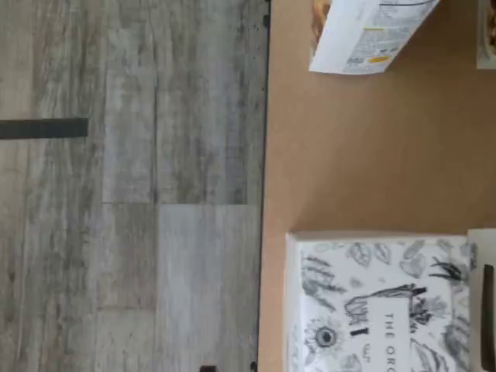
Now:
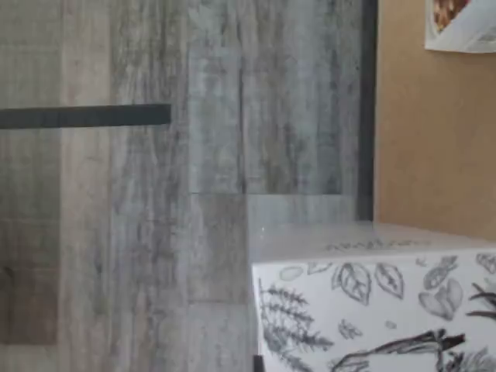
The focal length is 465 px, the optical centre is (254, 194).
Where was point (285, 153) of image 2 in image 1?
[196, 165]
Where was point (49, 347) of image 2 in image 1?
out of view
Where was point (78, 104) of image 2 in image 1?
out of view
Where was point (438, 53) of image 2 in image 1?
[319, 73]
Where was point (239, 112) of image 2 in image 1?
[153, 127]
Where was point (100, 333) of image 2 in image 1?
[10, 340]
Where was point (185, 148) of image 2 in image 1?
[100, 159]
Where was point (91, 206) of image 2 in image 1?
[6, 214]
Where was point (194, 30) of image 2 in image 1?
[113, 50]
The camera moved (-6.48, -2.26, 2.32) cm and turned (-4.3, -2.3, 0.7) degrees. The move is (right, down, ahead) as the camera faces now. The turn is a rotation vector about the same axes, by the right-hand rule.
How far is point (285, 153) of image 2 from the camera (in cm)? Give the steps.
Same point in image 1: (196, 165)
Lens distortion: small
Corrected for the turn = (196, 165) rotated by (4.3, 2.3, -0.7) degrees = (214, 131)
Disparity in x = 214 - 285 = -71 px
Pixels from centre = 214 - 254 = -40 px
Depth = (focal length * move right - pixels from centre * move ahead) / disparity = (465 * (-6.48) - (-40) * 2.32) / (-71) = (-3013.2 - (-92.8)) / (-71) = -2920.4 / (-71) = 41.1 cm
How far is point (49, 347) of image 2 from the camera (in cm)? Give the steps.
Same point in image 1: out of view, so can't triangulate
Depth: about 42.6 cm
